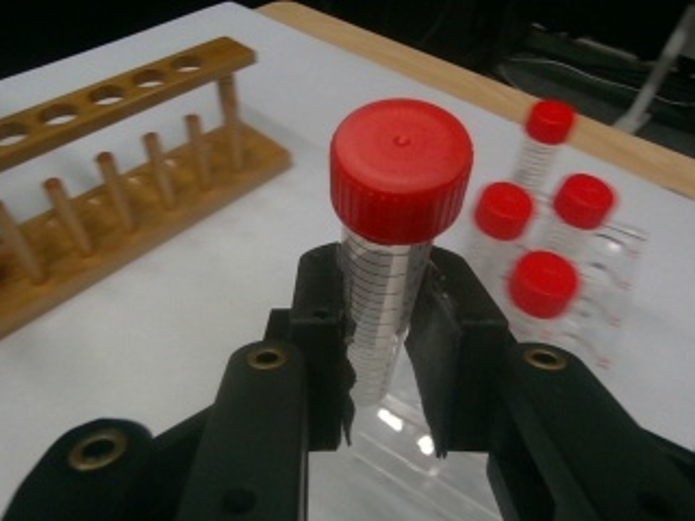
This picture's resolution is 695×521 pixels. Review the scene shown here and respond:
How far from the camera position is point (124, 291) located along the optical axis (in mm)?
290

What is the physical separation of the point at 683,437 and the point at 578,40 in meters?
2.18

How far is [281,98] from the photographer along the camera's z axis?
44.9 centimetres

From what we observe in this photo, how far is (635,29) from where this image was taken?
6.124 ft

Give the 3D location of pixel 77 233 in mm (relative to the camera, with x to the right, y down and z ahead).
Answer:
(-159, -16, 271)

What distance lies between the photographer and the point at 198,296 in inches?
11.47

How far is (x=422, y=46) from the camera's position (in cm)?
152.8

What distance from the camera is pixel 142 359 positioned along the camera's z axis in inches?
10.22

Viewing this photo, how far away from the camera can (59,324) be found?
0.27 metres

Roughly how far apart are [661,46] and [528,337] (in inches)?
86.84

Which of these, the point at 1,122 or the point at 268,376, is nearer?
the point at 268,376

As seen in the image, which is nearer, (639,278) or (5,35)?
(639,278)

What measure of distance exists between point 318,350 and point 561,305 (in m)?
0.10

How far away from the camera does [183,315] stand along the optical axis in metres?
0.28

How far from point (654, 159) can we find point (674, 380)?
0.26m

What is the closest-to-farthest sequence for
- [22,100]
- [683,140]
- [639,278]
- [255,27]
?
[639,278]
[22,100]
[255,27]
[683,140]

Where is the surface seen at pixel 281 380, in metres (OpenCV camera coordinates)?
(-0.009, 0.017, 0.065)

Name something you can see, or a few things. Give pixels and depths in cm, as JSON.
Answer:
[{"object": "red-capped tube", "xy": [389, 261], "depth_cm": 7.1}]
